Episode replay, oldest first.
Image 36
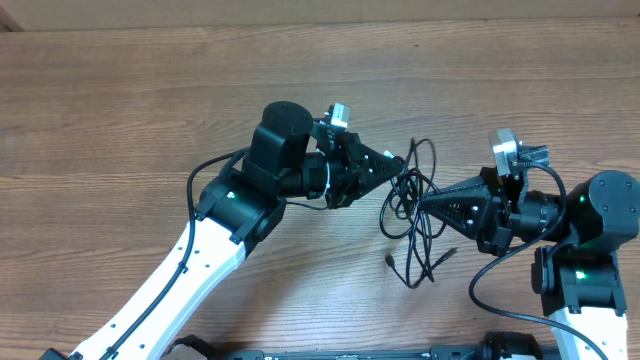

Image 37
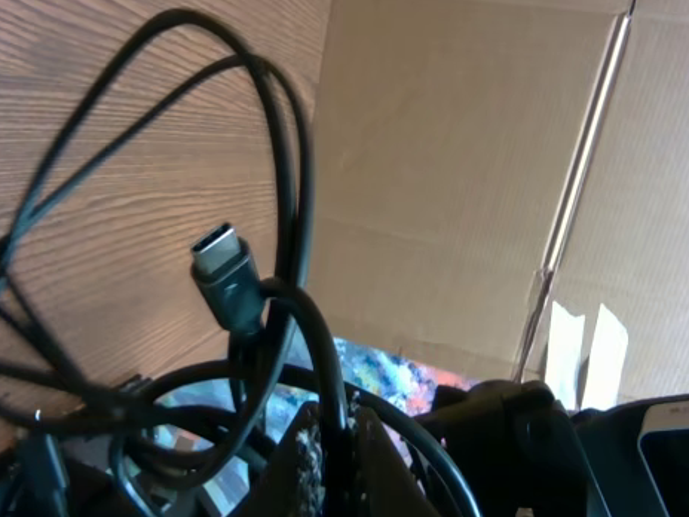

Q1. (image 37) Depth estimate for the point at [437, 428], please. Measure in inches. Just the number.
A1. 7.8

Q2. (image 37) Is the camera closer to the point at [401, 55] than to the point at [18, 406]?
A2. Nope.

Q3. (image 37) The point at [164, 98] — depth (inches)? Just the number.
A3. 18.1

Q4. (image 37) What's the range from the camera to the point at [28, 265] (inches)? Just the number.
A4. 14.5

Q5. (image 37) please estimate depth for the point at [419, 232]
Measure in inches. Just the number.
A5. 32.3

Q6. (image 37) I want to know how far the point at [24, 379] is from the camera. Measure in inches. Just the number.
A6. 15.3

